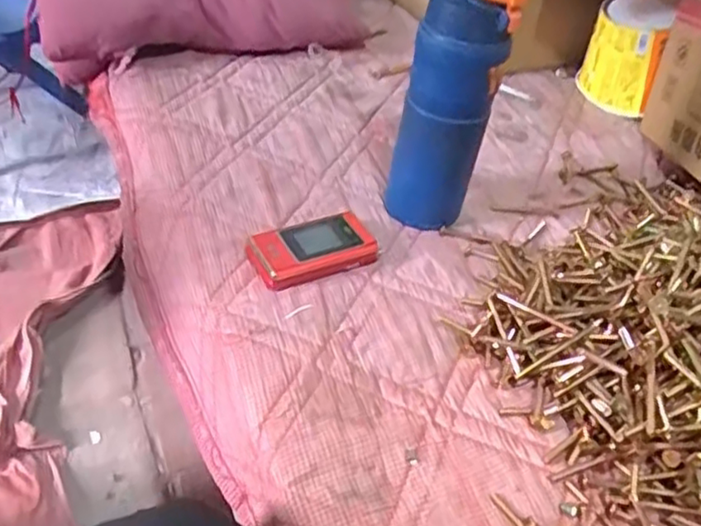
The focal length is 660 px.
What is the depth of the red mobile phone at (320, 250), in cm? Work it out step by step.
Edge pixels: (252, 265), (368, 231)
Physical size parallel to the image plane ≈ 10.3 cm
Size in pixels = √((368 − 252)² + (265 − 231)²) = 121 px
Depth = focal length × physical size / size in pixels = 660 × 10.3 / 121 = 56.2 cm
